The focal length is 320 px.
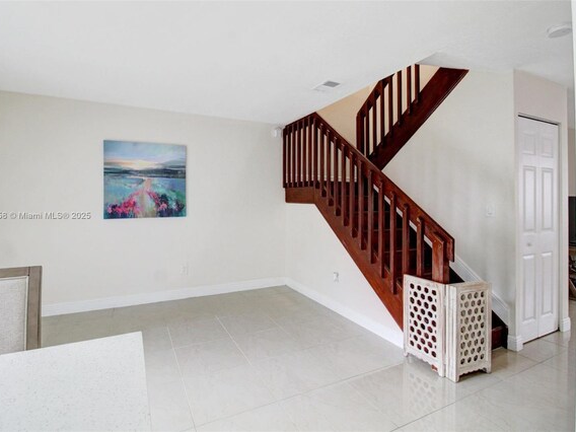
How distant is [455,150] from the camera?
3.31 meters

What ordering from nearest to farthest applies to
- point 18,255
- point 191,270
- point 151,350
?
point 151,350 → point 18,255 → point 191,270

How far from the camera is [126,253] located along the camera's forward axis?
13.6 feet

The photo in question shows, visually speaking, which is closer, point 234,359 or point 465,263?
point 234,359

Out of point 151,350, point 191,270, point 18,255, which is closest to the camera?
point 151,350

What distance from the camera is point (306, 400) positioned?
2.17 m

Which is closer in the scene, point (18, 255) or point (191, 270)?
point (18, 255)

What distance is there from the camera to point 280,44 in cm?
241

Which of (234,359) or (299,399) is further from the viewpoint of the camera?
(234,359)

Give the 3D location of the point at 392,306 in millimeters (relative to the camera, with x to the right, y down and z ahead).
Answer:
(948, 821, 2933)

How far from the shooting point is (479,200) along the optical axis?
3.14 meters

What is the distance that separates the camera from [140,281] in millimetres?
4227

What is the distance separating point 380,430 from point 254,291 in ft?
10.3

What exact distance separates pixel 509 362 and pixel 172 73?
385 centimetres

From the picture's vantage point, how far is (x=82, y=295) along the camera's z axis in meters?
3.90

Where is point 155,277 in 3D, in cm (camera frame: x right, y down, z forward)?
(-177, 82, 431)

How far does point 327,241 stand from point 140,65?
2.78 m

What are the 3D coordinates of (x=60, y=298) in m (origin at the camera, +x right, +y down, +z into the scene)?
(-2.69, 0.97, 3.79)

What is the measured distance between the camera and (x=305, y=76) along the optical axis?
304 centimetres

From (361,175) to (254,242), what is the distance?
2.20 metres

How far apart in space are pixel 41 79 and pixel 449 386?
4.45m

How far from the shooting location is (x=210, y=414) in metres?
2.03

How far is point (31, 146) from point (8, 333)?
123 inches
